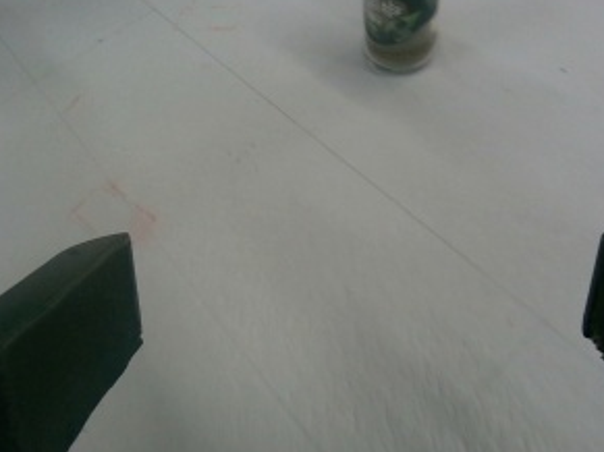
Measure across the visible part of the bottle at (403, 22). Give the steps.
True span ≈ 3.3 cm
Endpoints: (364, 22), (432, 22)
Span in the image = 432 - 364 = 68 px
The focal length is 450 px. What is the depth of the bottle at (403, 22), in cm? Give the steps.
Depth = focal length × true span / span in the image = 450 × 3.3 / 68 = 21.8 cm
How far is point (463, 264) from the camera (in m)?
0.184
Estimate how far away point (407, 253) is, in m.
0.190
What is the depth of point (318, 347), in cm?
17.7
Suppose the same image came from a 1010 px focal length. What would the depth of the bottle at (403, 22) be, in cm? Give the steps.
Depth = focal length × true span / span in the image = 1010 × 3.3 / 68 = 49.0 cm
